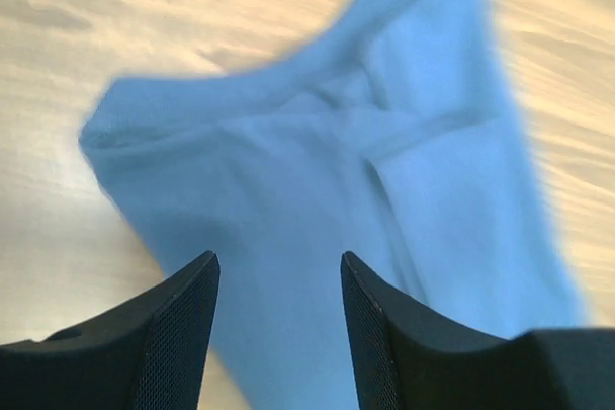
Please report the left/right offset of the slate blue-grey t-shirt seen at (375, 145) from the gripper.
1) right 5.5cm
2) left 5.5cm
1) right 5.5cm

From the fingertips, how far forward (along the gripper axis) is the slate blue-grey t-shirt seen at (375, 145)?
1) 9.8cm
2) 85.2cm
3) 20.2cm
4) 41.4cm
1) 9.8cm

